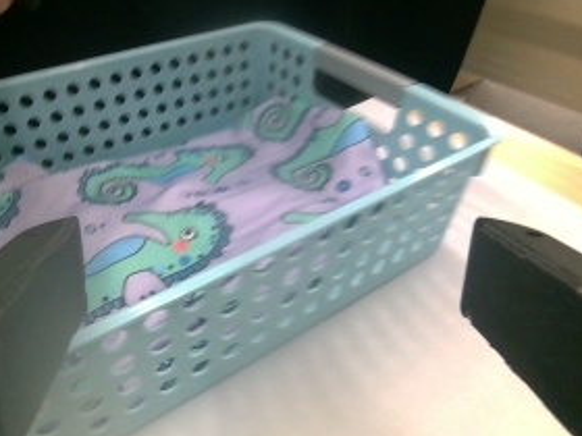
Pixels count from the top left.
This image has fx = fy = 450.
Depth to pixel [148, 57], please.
Depth: 303 mm.

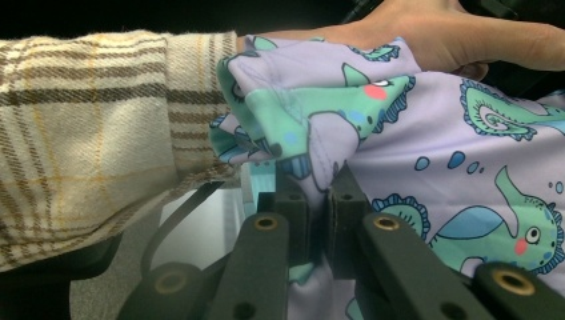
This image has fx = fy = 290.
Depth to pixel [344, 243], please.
Depth: 81 mm.

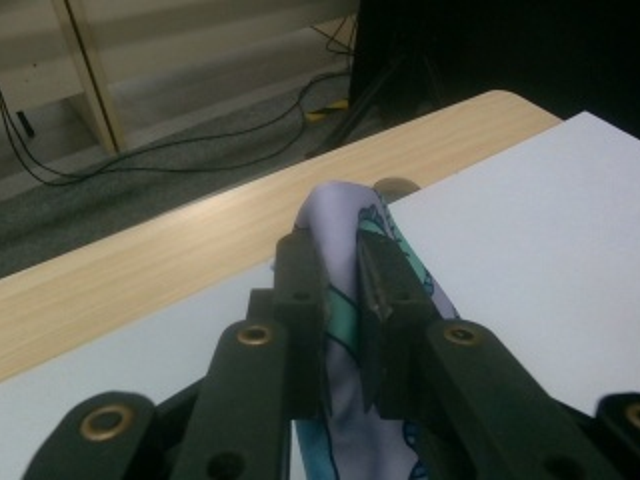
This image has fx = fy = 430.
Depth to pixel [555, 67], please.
Depth: 1029 mm.

